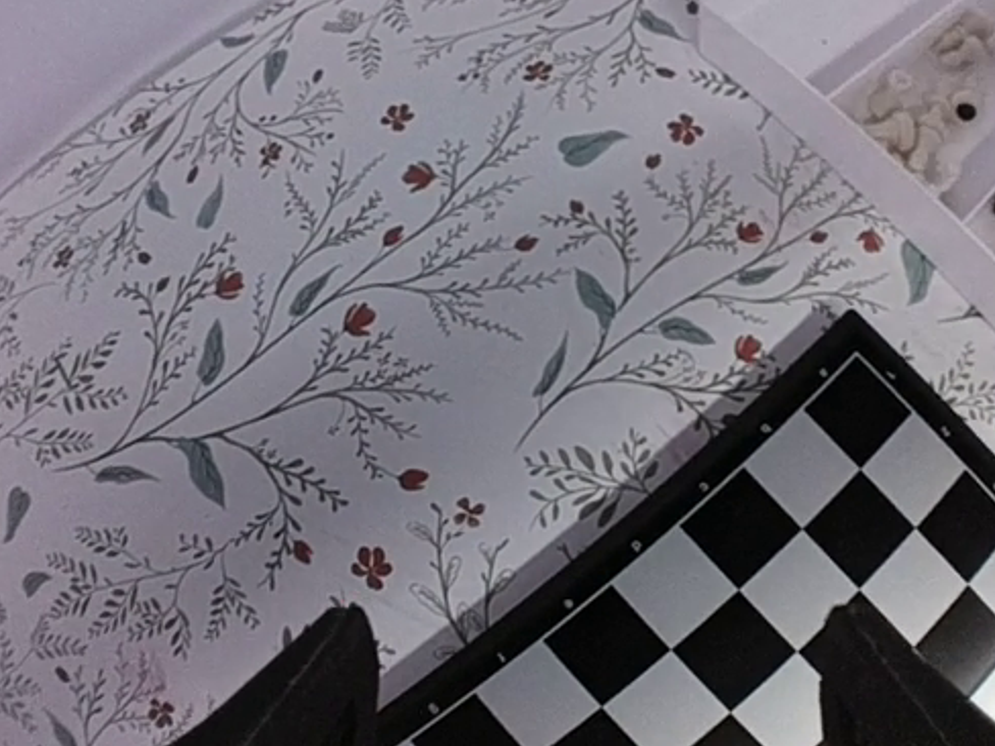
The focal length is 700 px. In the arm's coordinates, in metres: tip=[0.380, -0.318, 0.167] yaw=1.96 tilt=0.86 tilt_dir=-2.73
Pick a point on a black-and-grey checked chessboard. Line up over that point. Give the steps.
Black-and-grey checked chessboard: pixel (653, 671)
Where the gripper would land: (611, 611)
Offset right in the picture ≈ 0.015 m
Offset up in the picture ≈ -0.021 m
Picture right, in the arm's axes = (cos(yaw), sin(yaw)) = (cos(1.96), sin(1.96)) = (-0.379, 0.925)
Picture up, in the arm's axes = (-sin(yaw), cos(yaw)) = (-0.925, -0.379)
Move = offset right * picture right + offset up * picture up = 0.015 * (-0.379, 0.925) + (-0.021) * (-0.925, -0.379) = (0.014, 0.022) m
Target = tip + move = (0.380, -0.318) + (0.014, 0.022) = (0.394, -0.296) m
Length of the move = sqrt(0.014^2 + 0.022^2) = 0.026 m
Lined up already (within 0.02 m)? 0.026 >= 0.02, so no
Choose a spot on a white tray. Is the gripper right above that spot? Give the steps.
White tray: pixel (849, 1)
Where the gripper would land: (611, 611)
Offset right in the picture ≈ 0.136 m
Offset up in the picture ≈ 0.299 m
Picture right, in the arm's axes = (cos(yaw), sin(yaw)) = (cos(1.96), sin(1.96)) = (-0.379, 0.925)
Picture up, in the arm's axes = (-sin(yaw), cos(yaw)) = (-0.925, -0.379)
Move = offset right * picture right + offset up * picture up = 0.136 * (-0.379, 0.925) + 0.299 * (-0.925, -0.379) = (-0.328, 0.012) m
Target = tip + move = (0.380, -0.318) + (-0.328, 0.012) = (0.052, -0.306) m
Length of the move = sqrt((-0.328)^2 + 0.012^2) = 0.328 m
Lined up (within 0.02 m)? 0.328 >= 0.02, so no
